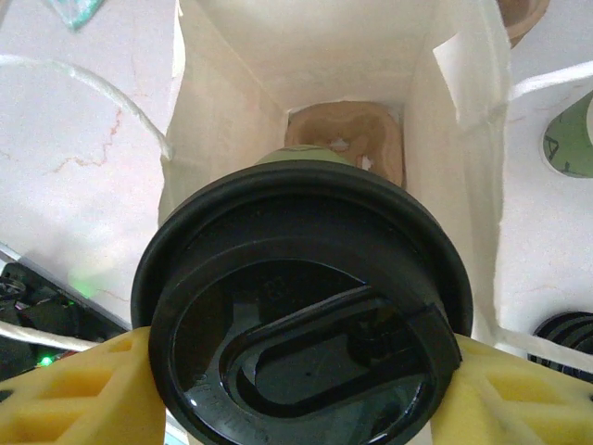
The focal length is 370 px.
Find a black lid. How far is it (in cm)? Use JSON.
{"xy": [306, 286], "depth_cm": 7.4}
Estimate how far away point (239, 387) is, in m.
0.08
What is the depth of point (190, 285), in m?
0.07
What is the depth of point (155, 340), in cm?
7.8
